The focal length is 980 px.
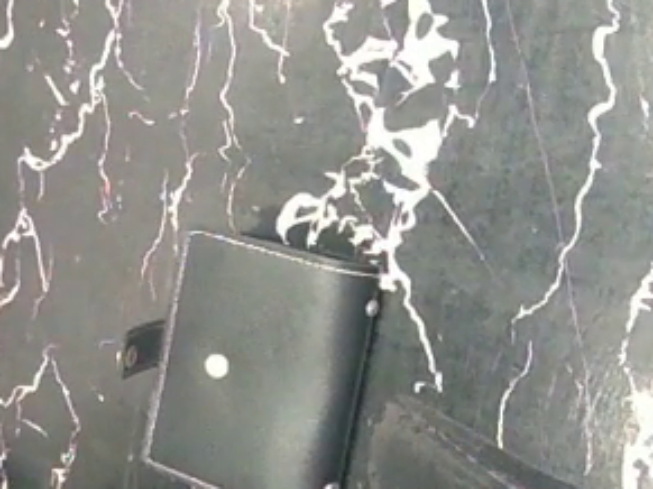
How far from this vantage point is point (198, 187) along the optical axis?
0.41 meters

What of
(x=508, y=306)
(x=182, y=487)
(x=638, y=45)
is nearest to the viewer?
(x=638, y=45)

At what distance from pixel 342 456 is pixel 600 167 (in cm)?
13.9

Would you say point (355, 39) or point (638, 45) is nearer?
point (638, 45)

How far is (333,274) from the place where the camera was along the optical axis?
0.36m

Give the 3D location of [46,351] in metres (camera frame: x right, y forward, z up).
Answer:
(-0.136, 0.456, -0.052)

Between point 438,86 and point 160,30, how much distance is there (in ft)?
0.41

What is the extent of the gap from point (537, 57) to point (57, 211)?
0.22m

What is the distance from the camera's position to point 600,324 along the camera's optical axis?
343 millimetres

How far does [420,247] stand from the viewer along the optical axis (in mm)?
368

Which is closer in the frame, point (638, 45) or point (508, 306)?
point (638, 45)

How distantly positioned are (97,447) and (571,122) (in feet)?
0.82

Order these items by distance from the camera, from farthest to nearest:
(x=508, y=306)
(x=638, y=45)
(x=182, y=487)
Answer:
(x=182, y=487) → (x=508, y=306) → (x=638, y=45)

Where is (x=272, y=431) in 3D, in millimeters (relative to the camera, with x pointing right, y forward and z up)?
(-21, 375, -72)

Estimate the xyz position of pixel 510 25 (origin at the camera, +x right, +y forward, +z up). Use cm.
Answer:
(5.8, 34.8, 7.2)

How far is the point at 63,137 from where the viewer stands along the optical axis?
0.44 meters

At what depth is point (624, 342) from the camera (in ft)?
1.12

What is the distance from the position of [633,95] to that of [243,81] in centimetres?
14.2

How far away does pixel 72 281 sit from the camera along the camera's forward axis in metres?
0.44

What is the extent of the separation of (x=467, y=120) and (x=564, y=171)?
37mm

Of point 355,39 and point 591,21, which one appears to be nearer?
point 591,21

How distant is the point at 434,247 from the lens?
366 millimetres

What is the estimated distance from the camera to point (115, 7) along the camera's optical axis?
1.377 feet
